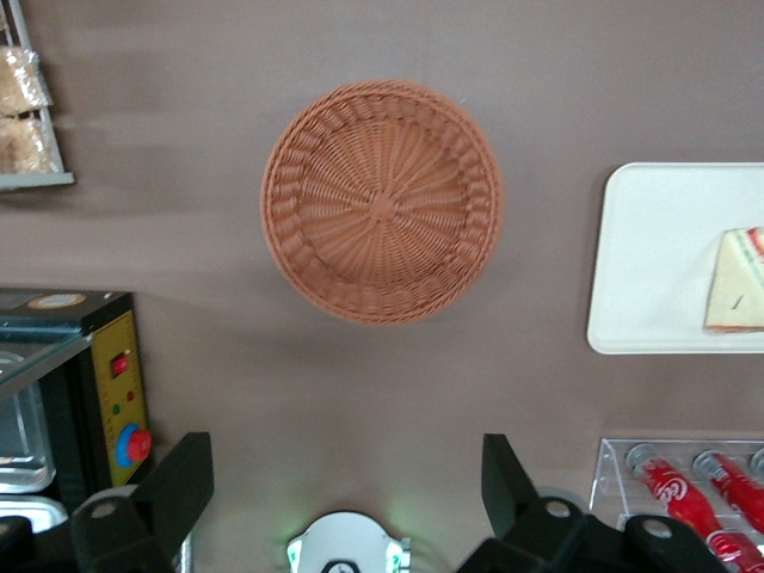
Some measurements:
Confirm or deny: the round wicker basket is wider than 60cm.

No.

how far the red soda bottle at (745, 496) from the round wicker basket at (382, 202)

~64.6cm.

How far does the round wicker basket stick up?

~6.0cm.

